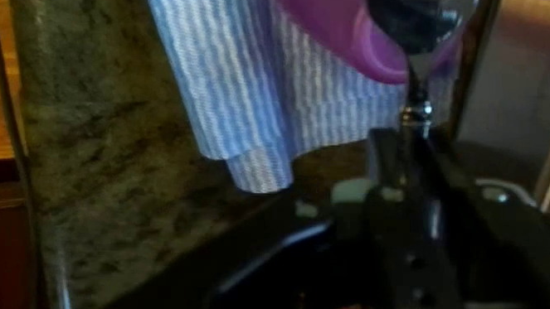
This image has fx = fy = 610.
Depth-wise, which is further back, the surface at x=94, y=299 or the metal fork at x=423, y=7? The surface at x=94, y=299.
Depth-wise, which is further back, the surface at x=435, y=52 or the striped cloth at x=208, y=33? The striped cloth at x=208, y=33.
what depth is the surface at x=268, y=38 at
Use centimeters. 31.7 cm.
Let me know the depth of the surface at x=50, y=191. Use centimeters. 35.7 cm.
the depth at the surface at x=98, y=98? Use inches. 13.0 in.
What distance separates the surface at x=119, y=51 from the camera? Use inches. 12.5 in.
